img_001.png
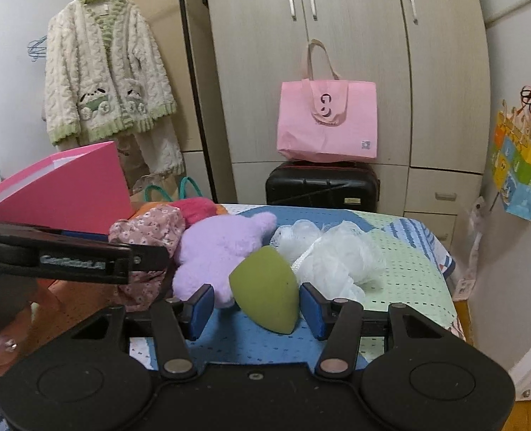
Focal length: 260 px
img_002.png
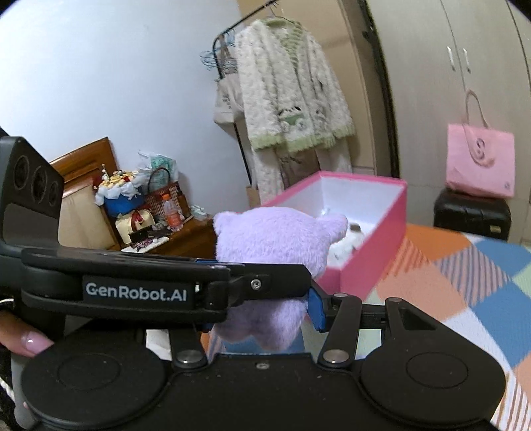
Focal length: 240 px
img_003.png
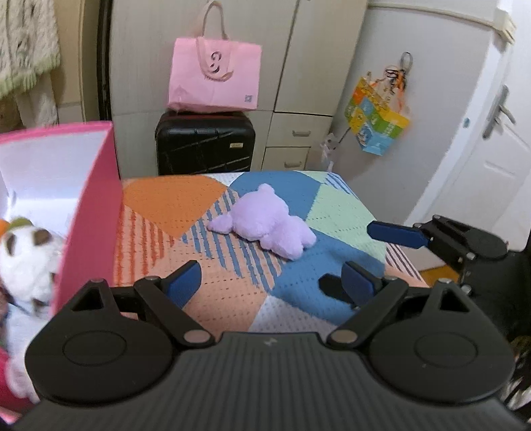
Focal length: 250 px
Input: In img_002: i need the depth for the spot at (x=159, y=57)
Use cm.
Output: 107.7 cm
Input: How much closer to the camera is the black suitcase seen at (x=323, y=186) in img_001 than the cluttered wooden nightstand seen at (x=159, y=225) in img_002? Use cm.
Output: 36.2 cm
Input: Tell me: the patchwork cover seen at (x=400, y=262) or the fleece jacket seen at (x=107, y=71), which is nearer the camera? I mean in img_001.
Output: the patchwork cover
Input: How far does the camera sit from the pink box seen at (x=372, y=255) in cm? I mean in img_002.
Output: 30.2 cm
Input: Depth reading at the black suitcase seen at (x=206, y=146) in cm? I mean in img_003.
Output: 81.3 cm
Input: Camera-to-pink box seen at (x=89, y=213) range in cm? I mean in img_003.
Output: 15.7 cm
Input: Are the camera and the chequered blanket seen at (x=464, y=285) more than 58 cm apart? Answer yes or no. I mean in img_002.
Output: no
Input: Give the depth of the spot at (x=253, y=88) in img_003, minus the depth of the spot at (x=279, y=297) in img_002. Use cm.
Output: 68.6 cm
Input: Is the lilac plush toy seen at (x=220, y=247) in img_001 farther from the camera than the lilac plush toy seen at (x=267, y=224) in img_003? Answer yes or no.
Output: no
